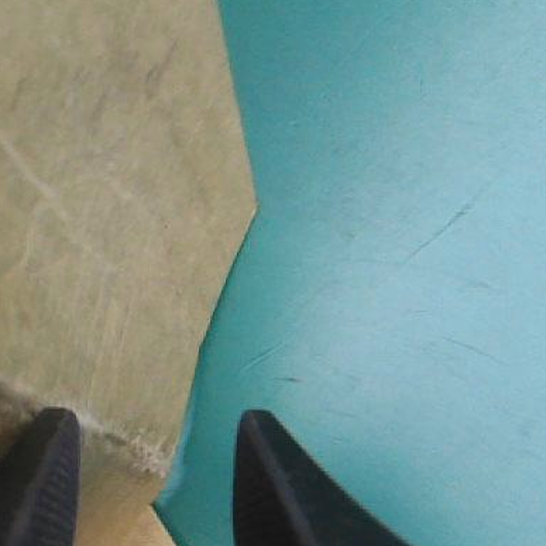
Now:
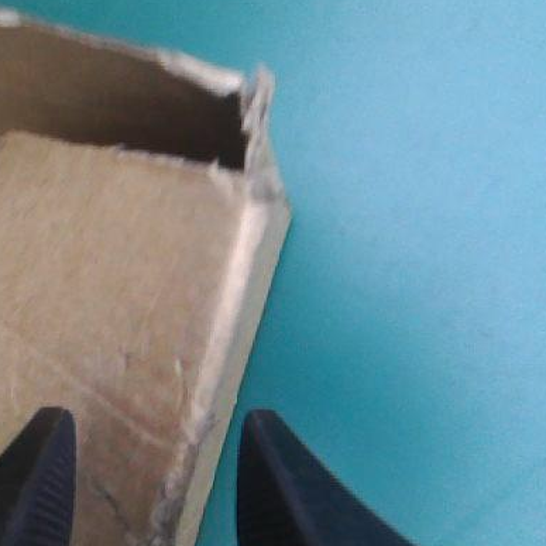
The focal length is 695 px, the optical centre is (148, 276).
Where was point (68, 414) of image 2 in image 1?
on the gripper
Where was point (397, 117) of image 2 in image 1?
out of view
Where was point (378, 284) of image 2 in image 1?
out of view
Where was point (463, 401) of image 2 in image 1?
out of view
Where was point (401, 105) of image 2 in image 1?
out of view
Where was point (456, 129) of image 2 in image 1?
out of view
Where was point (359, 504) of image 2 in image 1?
on the gripper
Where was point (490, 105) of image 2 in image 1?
out of view
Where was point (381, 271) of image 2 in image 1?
out of view
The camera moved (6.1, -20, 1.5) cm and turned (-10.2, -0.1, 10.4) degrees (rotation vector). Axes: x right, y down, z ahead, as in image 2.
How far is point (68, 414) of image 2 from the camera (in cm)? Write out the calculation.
In image 1: it moves with the camera, so can't triangulate
Depth ≈ 11.4 cm
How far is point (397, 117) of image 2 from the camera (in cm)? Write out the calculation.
In image 1: out of view, so can't triangulate
Depth ≈ 19.4 cm
